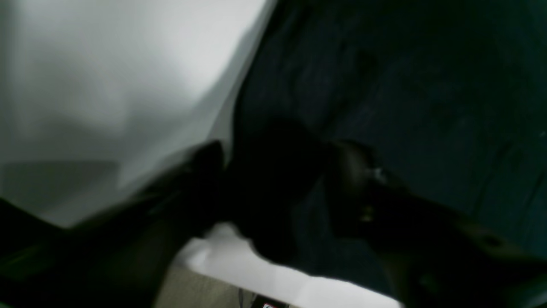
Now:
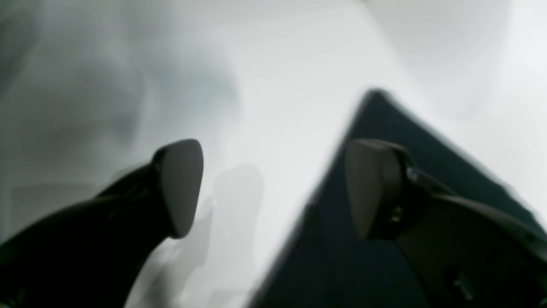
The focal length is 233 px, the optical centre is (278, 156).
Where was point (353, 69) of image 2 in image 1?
out of view
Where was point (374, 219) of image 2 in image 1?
on the gripper
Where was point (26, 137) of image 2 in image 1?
out of view
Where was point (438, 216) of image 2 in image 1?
on the gripper
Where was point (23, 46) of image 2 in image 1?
out of view
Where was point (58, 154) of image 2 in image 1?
out of view
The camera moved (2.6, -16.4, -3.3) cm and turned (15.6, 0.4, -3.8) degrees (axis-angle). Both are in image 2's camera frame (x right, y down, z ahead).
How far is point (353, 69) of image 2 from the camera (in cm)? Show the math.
Match in image 1: out of view, so can't triangulate
Depth ≈ 23.5 cm
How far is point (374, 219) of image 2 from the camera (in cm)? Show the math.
Match in image 1: it moves with the camera, so can't triangulate
Depth ≈ 7.7 cm
